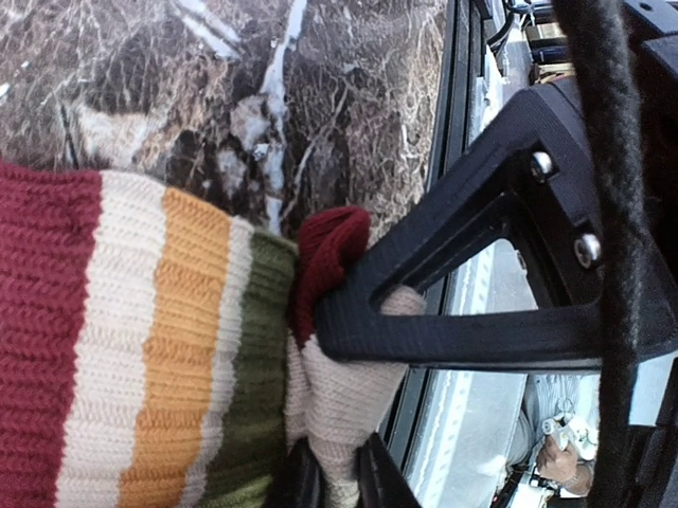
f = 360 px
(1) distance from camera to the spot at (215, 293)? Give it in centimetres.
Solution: 7.0 centimetres from the camera.
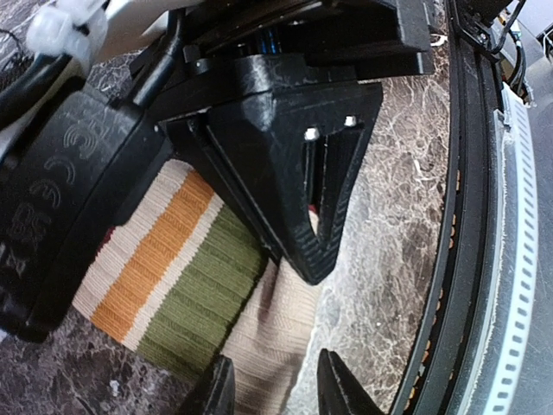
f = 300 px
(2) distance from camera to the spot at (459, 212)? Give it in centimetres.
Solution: 17.4 centimetres from the camera.
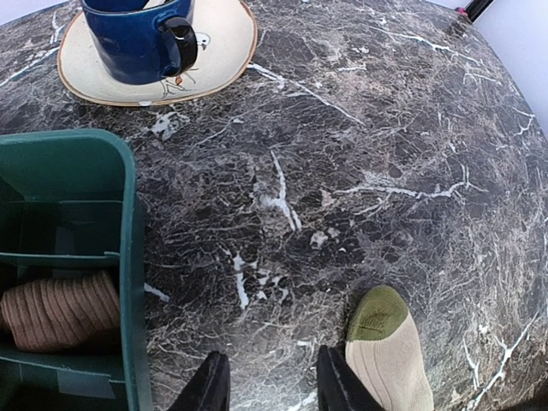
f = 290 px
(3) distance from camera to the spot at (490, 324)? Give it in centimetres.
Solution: 24.5 centimetres from the camera.
